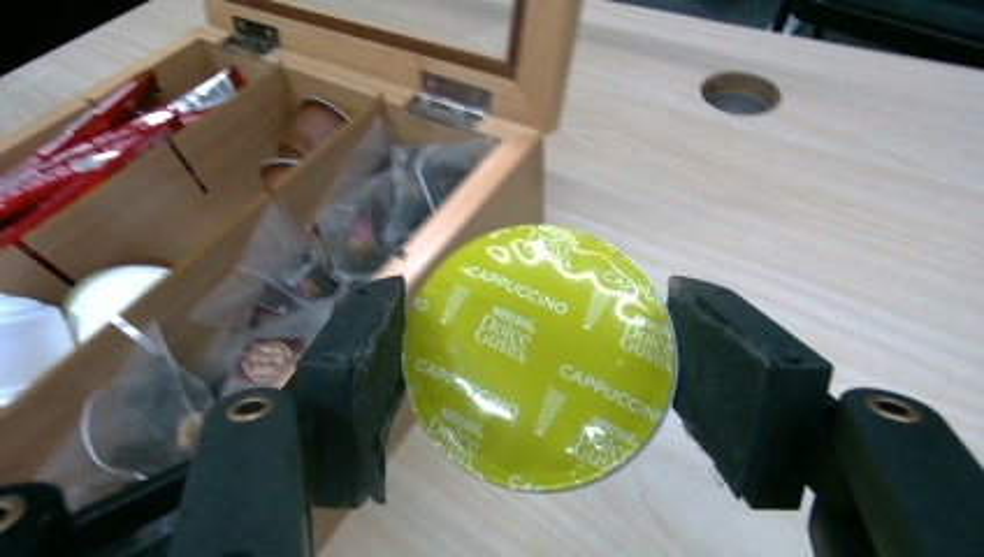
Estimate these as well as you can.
> gripper aperture needed for the green-lidded cappuccino capsule? [cm] Digits only.
4.5
